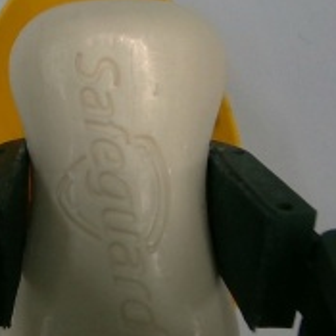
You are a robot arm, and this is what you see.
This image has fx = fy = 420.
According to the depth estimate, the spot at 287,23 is 0.19 m from the camera.
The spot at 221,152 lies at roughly 0.10 m from the camera.
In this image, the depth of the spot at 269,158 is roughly 0.19 m.
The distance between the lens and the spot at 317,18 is 0.20 m.
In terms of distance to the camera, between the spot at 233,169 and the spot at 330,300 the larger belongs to the spot at 233,169.
